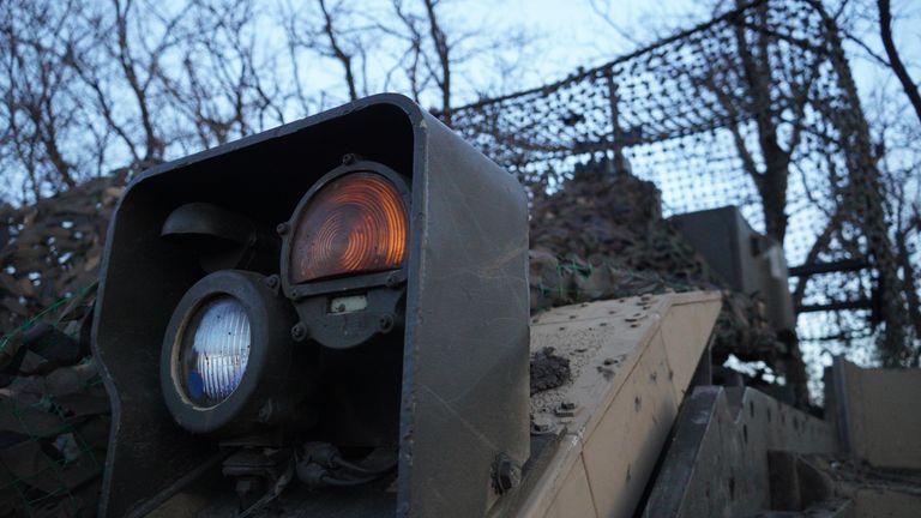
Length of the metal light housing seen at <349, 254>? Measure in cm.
Best guess, 14.8 cm.

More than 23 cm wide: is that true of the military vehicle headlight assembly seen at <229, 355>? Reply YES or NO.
NO

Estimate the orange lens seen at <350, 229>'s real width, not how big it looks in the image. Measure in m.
roughly 0.104 m

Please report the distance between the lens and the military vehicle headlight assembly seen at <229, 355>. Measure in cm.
It's about 85.3 cm away.

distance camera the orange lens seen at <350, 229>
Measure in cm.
80.8 cm.

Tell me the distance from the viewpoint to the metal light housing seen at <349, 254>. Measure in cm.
I'd estimate 79.9 cm.

